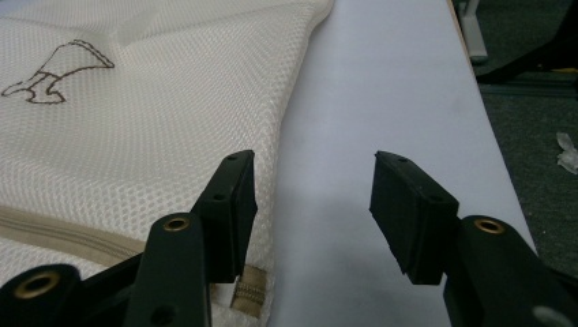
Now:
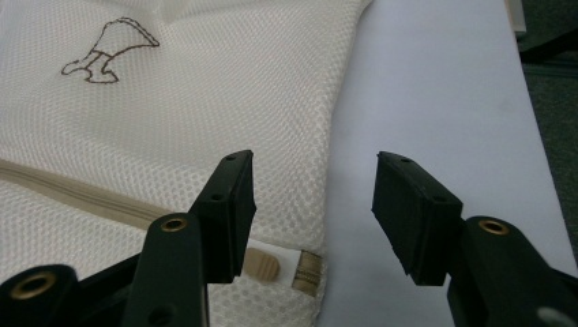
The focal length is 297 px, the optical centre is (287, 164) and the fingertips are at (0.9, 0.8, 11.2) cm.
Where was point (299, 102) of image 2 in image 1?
[246, 110]
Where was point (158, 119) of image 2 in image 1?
[104, 137]
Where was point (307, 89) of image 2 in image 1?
[253, 96]
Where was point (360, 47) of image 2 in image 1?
[313, 57]
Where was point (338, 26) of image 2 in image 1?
[287, 36]
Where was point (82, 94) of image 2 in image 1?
[20, 115]
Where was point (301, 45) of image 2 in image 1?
[251, 56]
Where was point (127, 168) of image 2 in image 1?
[58, 187]
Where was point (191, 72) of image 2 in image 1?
[144, 91]
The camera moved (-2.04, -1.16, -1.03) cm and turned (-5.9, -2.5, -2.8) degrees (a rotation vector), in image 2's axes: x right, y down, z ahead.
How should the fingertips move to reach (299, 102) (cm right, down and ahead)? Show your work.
Match in image 1: (246, 110)
Lens distortion: small
Corrected for the turn = (246, 110) rotated by (5.9, 2.5, 2.8) degrees = (262, 76)
Parallax in x = 262 − 299 = -37 px
Pixels from centre = 262 − 287 = -25 px
Depth = (focal length × move right − pixels from centre × move ahead) / parallax = (297 × (-2.04) − (-25) × (-1.03)) / (-37) = (-605.88 − 25.75) / (-37) = -631.63 / (-37) = 17.1 cm
Right of the camera = (x − centre x) × depth / focal length = (299 − 287) × 17.1 / 297 = 0.7 cm
Down from the camera = (y − centre y) × depth / focal length = (102 − 164) × 17.1 / 297 = -3.6 cm
From the fingertips = (right, down, depth) − fingertips = (0.7, -3.6, 17.1) − (0.9, 0.8, 11.2) = (-0.2, -4.4, 5.9) cm
If I closed now, would that point be between the fingertips? no
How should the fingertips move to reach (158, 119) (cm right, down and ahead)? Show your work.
Match in image 1: (104, 137)
Lens distortion: small
Corrected for the turn = (104, 137) rotated by (5.9, 2.5, 2.8) degrees = (121, 98)
Parallax in x = 121 − 158 = -37 px
Pixels from centre = 121 − 287 = -166 px
Depth = (focal length × move right − pixels from centre × move ahead) / parallax = (297 × (-2.04) − (-166) × (-1.03)) / (-37) = (-605.88 − 170.98) / (-37) = -776.86 / (-37) = 21.0 cm
Right of the camera = (x − centre x) × depth / focal length = (158 − 287) × 21.0 / 297 = -9.1 cm
Down from the camera = (y − centre y) × depth / focal length = (119 − 164) × 21.0 / 297 = -3.2 cm
From the fingertips = (right, down, depth) − fingertips = (-9.1, -3.2, 21.0) − (0.9, 0.8, 11.2) = (-10.0, -4.0, 9.8) cm
If I closed now, would that point be between the fingertips? no
